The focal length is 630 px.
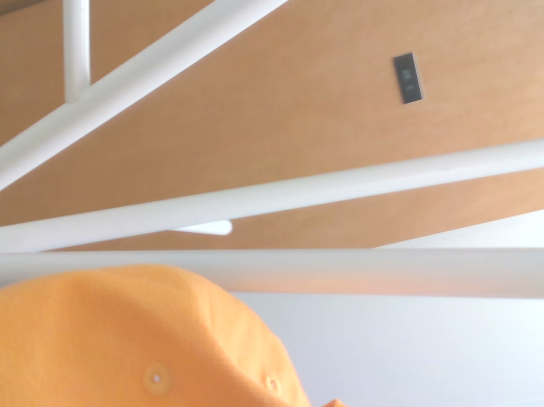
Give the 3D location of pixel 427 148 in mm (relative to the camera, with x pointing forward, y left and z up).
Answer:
(1366, -333, 119)

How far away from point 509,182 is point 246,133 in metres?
0.57

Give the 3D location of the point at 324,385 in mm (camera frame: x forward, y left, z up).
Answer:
(1777, -145, -505)

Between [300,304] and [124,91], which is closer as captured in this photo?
[124,91]

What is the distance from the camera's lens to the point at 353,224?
1401 mm

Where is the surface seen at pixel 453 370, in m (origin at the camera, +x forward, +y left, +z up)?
(1.752, -0.491, -0.451)

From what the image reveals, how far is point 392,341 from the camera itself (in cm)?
173.6

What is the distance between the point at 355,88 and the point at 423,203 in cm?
29.0

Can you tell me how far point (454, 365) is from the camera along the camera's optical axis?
1.75 meters

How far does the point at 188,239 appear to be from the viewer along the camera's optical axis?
55.07 inches

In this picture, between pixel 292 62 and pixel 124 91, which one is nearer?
pixel 124 91

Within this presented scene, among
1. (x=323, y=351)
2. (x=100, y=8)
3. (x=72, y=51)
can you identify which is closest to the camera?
(x=72, y=51)

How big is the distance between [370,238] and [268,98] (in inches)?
15.12

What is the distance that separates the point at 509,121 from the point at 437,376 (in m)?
0.77

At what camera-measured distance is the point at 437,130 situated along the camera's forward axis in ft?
4.44

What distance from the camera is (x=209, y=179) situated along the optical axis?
1.42m

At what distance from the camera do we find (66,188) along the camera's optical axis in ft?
4.74

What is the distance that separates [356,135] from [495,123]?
0.29 metres

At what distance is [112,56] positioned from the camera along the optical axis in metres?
1.30

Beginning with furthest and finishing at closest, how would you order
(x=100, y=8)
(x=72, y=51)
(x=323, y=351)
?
(x=323, y=351)
(x=100, y=8)
(x=72, y=51)

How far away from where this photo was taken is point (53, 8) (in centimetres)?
127.3

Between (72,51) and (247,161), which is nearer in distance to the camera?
(72,51)

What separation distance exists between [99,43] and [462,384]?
4.228 ft
